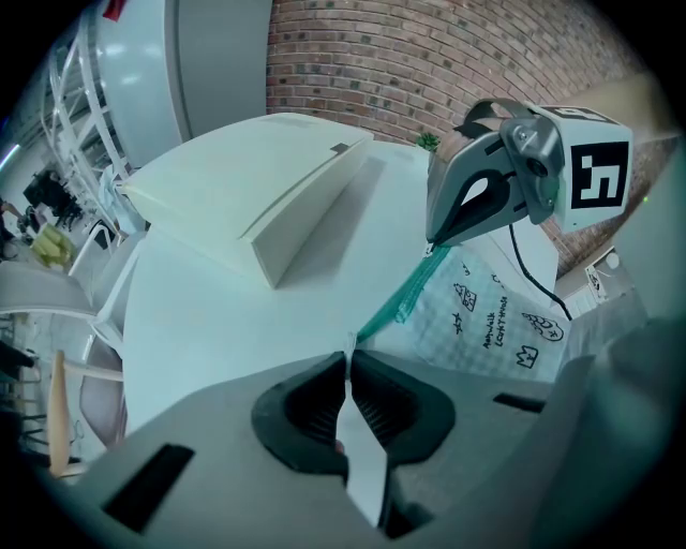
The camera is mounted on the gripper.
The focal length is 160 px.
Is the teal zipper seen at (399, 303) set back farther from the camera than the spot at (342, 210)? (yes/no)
No.
